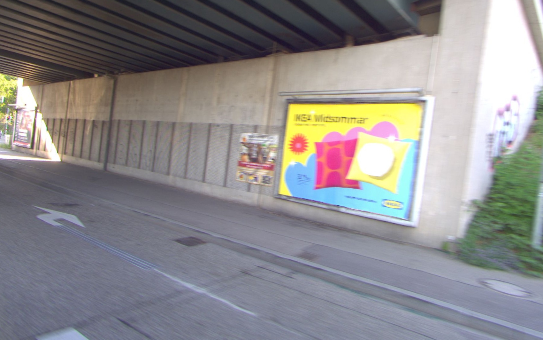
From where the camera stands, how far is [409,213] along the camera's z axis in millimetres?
6817

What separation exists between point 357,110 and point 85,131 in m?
15.3

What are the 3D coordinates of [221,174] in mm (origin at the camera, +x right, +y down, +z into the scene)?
(-1683, 158, 10631)

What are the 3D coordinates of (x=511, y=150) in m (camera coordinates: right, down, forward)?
(7.12, -0.57, 9.14)

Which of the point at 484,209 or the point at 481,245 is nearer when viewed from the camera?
the point at 481,245

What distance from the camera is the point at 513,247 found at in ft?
20.0

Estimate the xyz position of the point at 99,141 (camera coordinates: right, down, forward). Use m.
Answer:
(-8.55, -1.35, 15.97)

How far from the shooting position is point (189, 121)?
38.8ft

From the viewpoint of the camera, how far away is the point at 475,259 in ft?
18.4

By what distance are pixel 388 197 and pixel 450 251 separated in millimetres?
1612

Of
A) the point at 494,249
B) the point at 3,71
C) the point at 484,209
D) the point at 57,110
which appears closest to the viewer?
the point at 494,249

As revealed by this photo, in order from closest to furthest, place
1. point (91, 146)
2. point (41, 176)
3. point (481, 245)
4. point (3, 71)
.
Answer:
1. point (481, 245)
2. point (41, 176)
3. point (91, 146)
4. point (3, 71)

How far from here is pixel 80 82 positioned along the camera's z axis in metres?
17.8

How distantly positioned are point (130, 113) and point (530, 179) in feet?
47.8

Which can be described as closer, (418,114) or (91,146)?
(418,114)

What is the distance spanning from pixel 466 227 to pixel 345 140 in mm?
3221

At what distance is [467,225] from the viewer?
6521mm

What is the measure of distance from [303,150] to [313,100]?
131 cm

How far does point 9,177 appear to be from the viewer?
39.1 ft

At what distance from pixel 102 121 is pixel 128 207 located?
10.0 meters

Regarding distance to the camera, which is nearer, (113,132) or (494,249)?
(494,249)

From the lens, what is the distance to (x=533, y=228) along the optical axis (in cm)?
635

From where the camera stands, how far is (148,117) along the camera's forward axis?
13.5 meters
